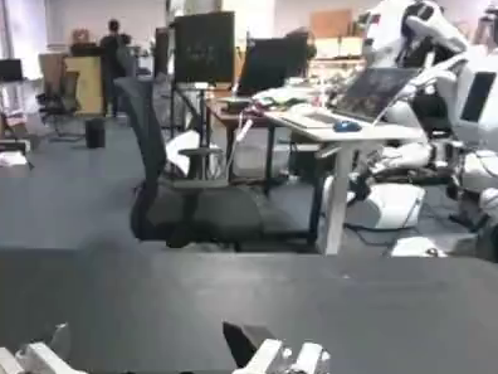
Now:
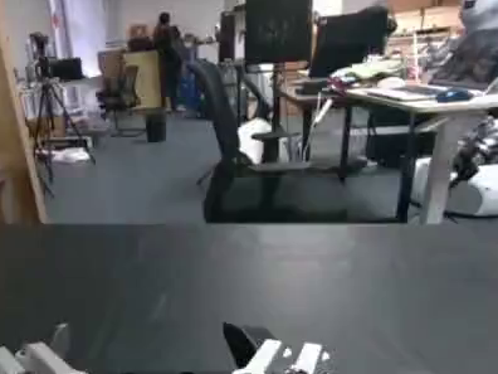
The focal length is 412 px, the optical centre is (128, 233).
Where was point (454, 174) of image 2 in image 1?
[352, 194]
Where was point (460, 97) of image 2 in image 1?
[352, 128]
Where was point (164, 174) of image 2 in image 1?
[100, 181]
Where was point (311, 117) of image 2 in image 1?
[234, 135]
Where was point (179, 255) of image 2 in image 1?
[70, 283]
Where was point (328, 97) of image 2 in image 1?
[249, 118]
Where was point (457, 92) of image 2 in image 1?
[349, 123]
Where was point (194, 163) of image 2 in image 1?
[130, 171]
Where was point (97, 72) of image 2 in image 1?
[38, 74]
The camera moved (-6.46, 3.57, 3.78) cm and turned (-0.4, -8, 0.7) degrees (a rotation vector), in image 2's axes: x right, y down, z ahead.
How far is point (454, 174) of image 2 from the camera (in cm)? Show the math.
In image 1: (352, 194)
Lens distortion: too large to triangulate
Estimated depth: about 160.5 cm
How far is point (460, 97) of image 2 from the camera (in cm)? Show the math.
In image 1: (352, 128)
Lens distortion: too large to triangulate
Estimated depth: about 128.8 cm
